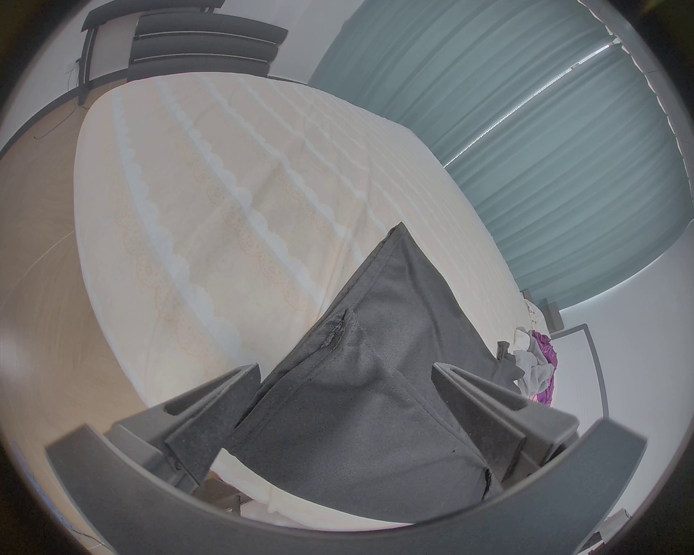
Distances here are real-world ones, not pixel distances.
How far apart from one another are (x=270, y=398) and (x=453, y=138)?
176.1cm

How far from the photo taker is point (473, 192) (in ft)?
3.998

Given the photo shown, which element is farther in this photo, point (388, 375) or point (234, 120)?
point (234, 120)

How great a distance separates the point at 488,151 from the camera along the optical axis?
3.284 ft

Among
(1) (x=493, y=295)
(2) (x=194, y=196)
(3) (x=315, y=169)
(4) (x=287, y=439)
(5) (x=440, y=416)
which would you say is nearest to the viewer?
(4) (x=287, y=439)

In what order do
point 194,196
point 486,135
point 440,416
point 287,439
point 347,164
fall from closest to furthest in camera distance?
point 287,439
point 194,196
point 440,416
point 347,164
point 486,135

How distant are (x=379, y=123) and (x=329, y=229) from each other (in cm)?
67.7

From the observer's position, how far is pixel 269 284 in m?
0.140

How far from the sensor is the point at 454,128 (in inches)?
41.93

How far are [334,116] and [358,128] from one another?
7.2 cm

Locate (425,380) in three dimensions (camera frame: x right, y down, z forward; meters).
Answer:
(0.091, 0.118, 0.189)

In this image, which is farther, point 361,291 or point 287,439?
point 361,291

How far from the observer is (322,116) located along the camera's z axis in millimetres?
328

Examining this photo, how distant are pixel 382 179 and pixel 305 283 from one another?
0.915 feet

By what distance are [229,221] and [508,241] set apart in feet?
5.937

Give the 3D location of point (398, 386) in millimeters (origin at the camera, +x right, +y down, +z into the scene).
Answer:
(49, 103, 159)

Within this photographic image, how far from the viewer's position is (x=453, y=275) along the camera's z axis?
0.349 m

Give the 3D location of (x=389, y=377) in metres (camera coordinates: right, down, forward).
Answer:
(0.040, 0.092, 0.158)

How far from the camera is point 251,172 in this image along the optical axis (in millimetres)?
167

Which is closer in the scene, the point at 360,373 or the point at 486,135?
the point at 360,373

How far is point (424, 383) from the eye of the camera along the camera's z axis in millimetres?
186

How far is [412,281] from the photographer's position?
0.819 feet

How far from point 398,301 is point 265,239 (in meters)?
0.157
